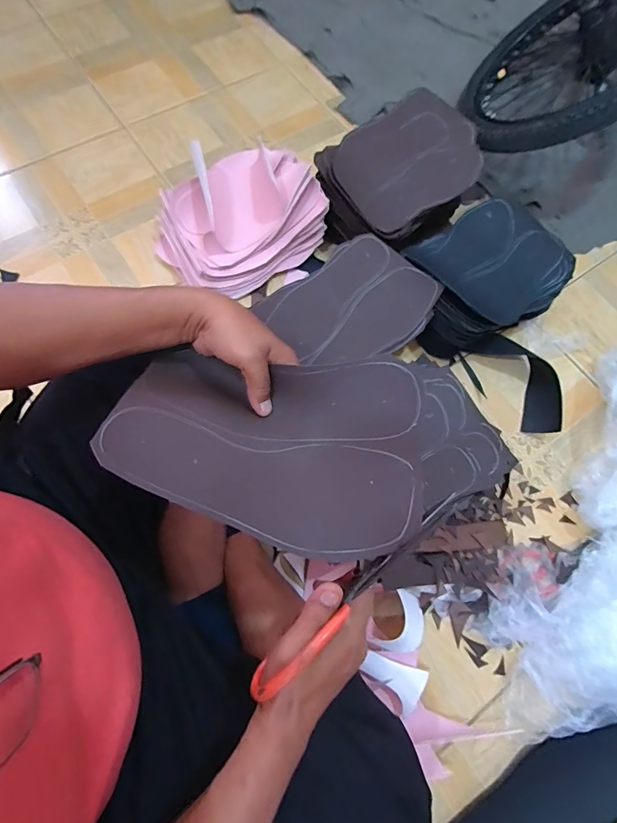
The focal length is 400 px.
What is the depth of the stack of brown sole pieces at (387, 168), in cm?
72.8
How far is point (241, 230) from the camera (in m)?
0.64
